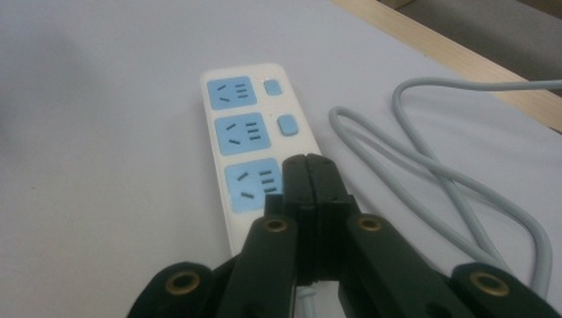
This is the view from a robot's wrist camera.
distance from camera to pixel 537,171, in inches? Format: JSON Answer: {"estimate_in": 9.3}
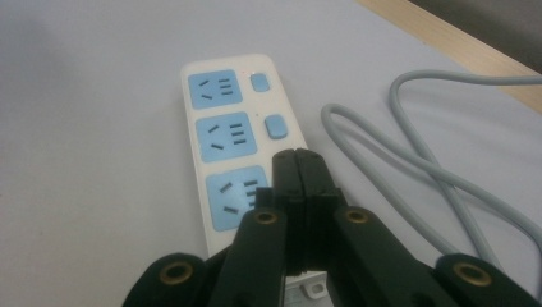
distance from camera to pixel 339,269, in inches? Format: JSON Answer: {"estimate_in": 2.8}
